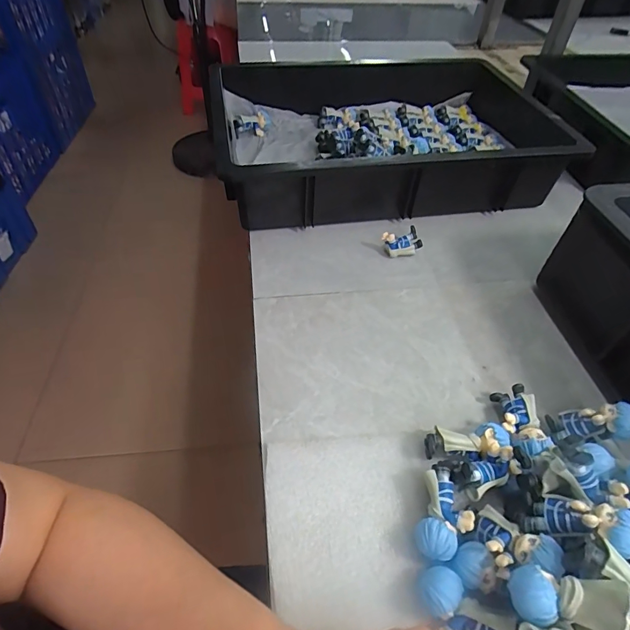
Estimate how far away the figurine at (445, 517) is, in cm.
29.4
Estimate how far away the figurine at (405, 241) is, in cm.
49.9
